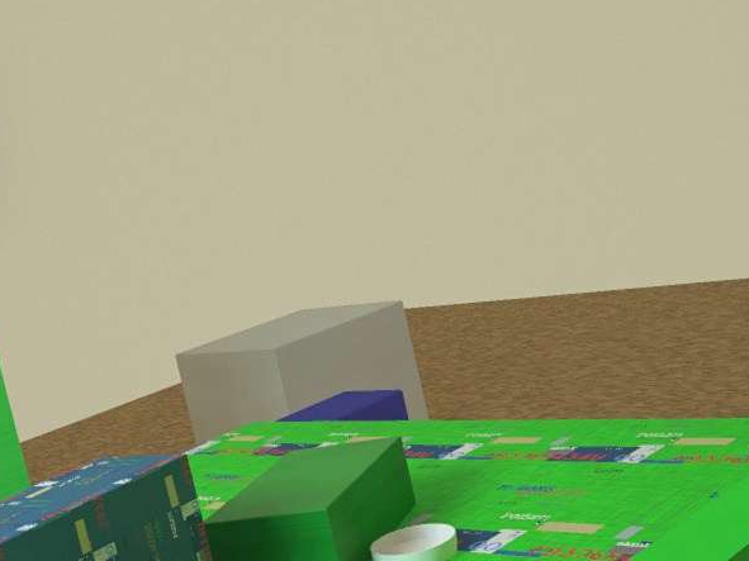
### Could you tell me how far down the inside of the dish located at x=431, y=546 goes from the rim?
1.0 centimeters

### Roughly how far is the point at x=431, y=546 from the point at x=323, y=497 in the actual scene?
8.7 centimeters

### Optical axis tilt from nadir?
83°

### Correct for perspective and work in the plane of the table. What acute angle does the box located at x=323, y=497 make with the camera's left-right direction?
71°

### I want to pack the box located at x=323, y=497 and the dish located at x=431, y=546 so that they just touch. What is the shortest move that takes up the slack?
0.6 centimeters

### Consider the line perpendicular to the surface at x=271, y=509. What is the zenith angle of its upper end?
1°

